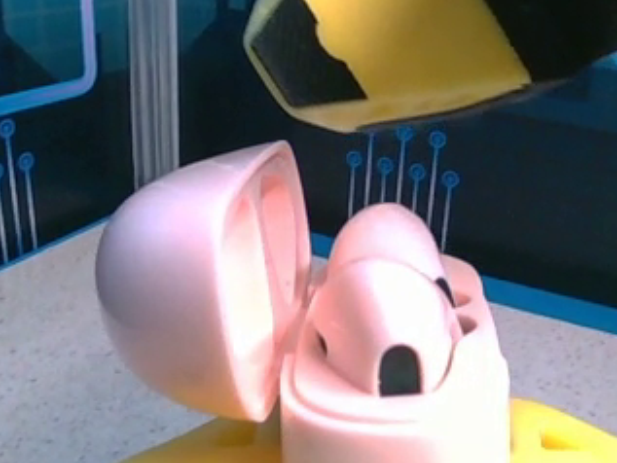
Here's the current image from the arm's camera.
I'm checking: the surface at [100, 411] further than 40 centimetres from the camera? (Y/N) Y
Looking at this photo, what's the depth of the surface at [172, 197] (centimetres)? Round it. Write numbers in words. seven centimetres
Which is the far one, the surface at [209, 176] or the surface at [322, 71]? the surface at [322, 71]
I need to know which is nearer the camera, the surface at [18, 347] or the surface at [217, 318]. the surface at [217, 318]
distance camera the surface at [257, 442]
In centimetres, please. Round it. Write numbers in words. eight centimetres
